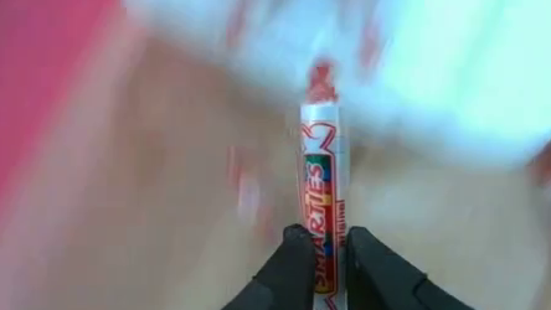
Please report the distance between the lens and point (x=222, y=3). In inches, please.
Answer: 7.5 in
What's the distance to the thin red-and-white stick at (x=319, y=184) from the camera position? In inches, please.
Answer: 4.0 in
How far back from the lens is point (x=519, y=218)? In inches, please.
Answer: 7.0 in
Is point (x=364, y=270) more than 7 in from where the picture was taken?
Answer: no
